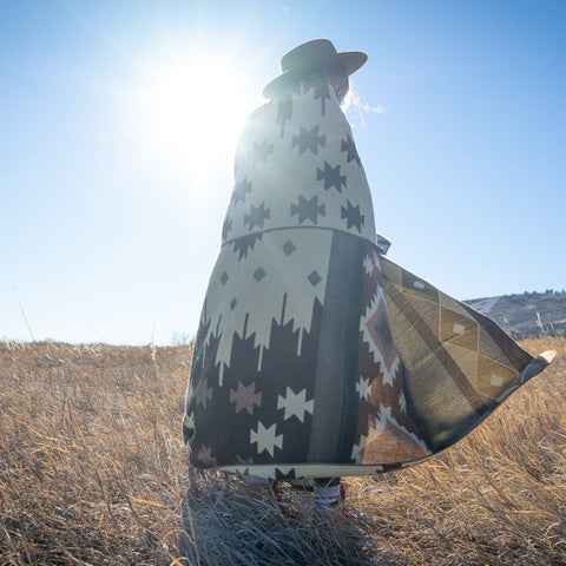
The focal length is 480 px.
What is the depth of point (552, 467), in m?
1.702
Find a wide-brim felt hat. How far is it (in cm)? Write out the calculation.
Location: (314, 60)
Edge pixels: (265, 85), (364, 53)
Span in pixels = √((364 - 265)² + (85 - 53)²) = 104 px
Actual span ≈ 38.4 cm
Distance from the camera = focal length · actual span / span in pixels = 480 · 38.4 / 104 = 177.2 cm
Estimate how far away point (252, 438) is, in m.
1.399
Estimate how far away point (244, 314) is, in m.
1.531
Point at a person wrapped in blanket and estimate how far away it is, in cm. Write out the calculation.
Location: (328, 311)
Edge pixels: (282, 60), (360, 474)
Span in pixels = √((360 - 282)² + (474 - 60)²) = 421 px
Actual span ≈ 138.8 cm
Distance from the camera = focal length · actual span / span in pixels = 480 · 138.8 / 421 = 158.3 cm
